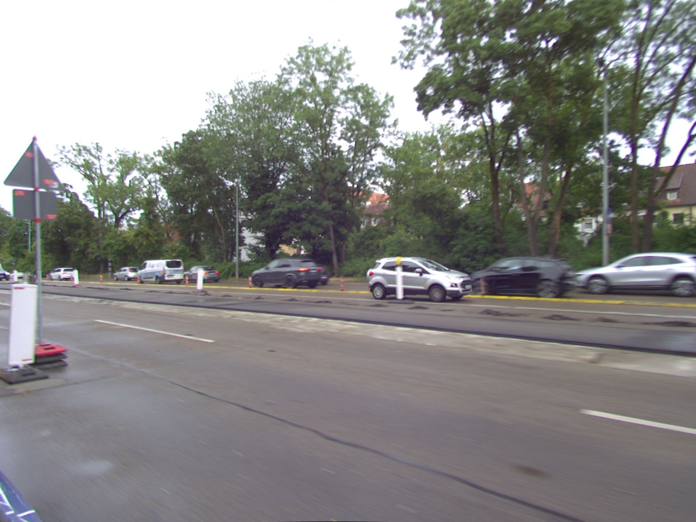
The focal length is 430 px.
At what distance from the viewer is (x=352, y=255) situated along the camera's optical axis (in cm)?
3756

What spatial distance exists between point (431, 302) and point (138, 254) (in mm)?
44343

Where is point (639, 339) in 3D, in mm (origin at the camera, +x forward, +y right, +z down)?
(8040, 5281, 1374)

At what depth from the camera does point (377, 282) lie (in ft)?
56.0

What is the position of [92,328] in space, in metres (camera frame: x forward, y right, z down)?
(10.84, -6.48, 1.66)

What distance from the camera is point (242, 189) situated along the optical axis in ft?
134

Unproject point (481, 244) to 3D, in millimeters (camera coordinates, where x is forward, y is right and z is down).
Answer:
(24680, 7525, -915)

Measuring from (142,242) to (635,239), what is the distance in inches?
1909

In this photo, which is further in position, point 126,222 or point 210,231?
point 126,222

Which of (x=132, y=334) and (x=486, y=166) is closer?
(x=132, y=334)

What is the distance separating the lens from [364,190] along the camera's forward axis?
35930 millimetres

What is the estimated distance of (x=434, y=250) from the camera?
26.8 meters

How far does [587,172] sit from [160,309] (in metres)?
27.2

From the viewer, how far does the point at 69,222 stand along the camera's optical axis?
56.2 m

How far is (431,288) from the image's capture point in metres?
15.8

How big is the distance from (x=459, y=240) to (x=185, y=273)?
21.1 metres

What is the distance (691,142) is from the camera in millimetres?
20656

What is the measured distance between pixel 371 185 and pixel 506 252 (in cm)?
1274

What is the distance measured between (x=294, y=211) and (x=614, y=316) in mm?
23708

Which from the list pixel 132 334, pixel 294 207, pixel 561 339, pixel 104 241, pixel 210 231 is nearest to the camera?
pixel 561 339

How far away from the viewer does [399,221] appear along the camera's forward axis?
3818 centimetres

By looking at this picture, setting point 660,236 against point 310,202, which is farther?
point 310,202

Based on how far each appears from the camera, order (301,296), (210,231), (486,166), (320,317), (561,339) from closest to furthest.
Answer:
(561,339) → (320,317) → (301,296) → (486,166) → (210,231)
